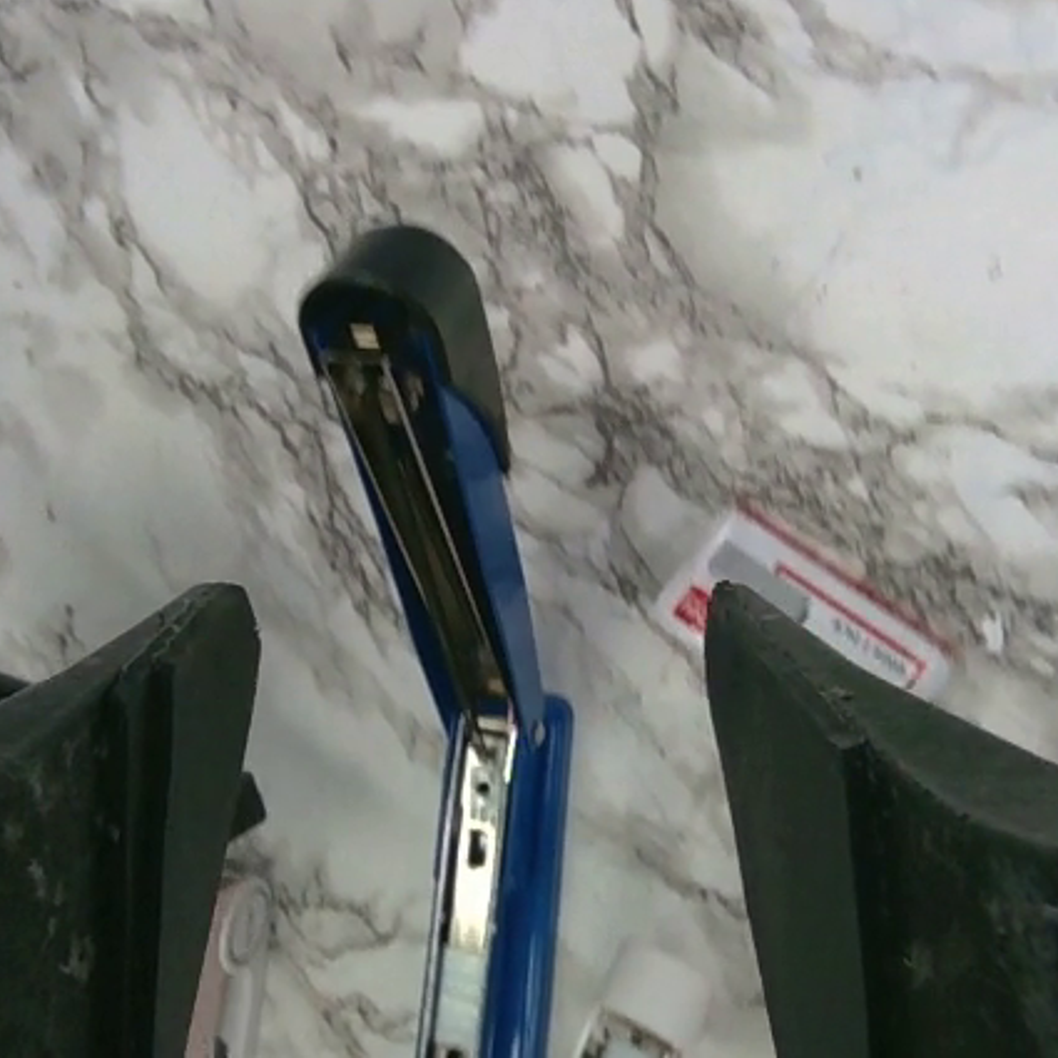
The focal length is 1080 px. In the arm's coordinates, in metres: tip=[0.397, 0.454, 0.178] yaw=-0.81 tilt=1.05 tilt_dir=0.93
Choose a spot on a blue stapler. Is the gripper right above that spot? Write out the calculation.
Blue stapler: pixel (394, 317)
Spot straight below the gripper: (650, 614)
Gap right in the image ≈ -0.021 m
Gap up in the image ≈ 0.049 m
Image right, in the arm's axes = (cos(yaw), sin(yaw)) = (cos(-0.81), sin(-0.81)) = (0.689, -0.724)
Image up, in the arm's axes = (-sin(yaw), cos(yaw)) = (0.724, 0.689)
Move = gap right × image right + gap up × image up = -0.021 × (0.689, -0.724) + 0.049 × (0.724, 0.689) = (0.021, 0.049) m
Goal = tip + move = (0.397, 0.454) + (0.021, 0.049) = (0.418, 0.503) m
Length of the move = √(0.021² + 0.049²) = 0.053 m
Lined up (within 0.02 m)? 0.053 ≥ 0.02, so no
